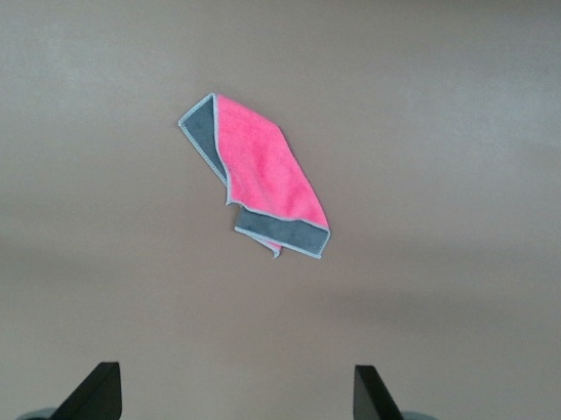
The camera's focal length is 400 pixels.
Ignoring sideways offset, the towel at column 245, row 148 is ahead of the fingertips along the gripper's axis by 41.1cm.
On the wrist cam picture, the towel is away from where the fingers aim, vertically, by 12.7cm up.
